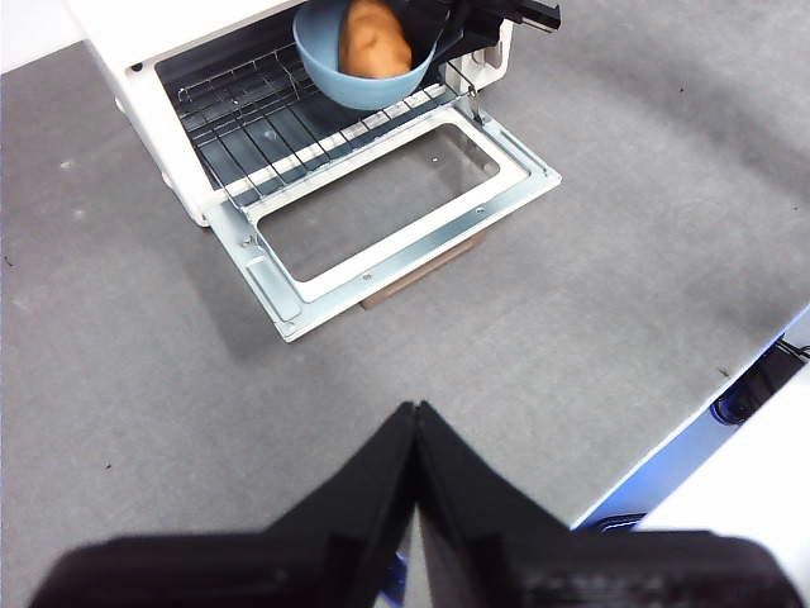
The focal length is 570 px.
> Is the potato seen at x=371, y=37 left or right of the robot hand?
left
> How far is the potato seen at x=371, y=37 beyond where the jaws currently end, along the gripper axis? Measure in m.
0.420 m
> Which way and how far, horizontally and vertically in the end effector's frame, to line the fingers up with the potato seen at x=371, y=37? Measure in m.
left by 0.037 m and up by 0.111 m
